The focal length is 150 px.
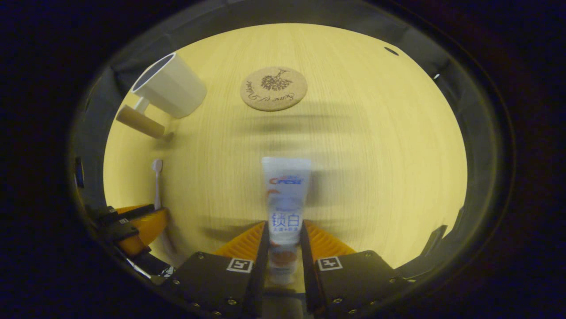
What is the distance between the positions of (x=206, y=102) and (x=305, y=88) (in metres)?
0.147

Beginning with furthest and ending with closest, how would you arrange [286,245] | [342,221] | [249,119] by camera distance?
[249,119] > [342,221] > [286,245]

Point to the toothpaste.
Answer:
[284, 199]

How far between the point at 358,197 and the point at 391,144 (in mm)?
95

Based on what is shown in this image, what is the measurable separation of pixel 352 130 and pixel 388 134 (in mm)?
58

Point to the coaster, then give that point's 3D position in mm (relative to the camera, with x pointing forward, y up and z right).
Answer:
(273, 89), at (172, 115, -13)

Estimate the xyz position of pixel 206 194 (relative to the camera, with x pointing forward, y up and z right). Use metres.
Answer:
(0.152, -0.043, -0.094)

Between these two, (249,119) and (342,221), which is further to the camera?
(249,119)

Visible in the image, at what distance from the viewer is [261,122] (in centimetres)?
16.4

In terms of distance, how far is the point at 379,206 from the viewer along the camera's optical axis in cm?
14.2

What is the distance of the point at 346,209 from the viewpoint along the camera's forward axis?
145 mm

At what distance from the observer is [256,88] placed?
0.173m

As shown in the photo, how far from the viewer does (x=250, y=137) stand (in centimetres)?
16.1

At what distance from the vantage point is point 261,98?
0.169 m

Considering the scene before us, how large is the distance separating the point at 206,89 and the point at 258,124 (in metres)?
0.123

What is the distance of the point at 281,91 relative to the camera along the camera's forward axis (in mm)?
170

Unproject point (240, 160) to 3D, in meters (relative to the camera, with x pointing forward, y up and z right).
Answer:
(0.157, 0.004, -0.050)

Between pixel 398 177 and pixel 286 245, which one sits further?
pixel 398 177

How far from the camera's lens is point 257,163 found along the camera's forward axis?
156 millimetres
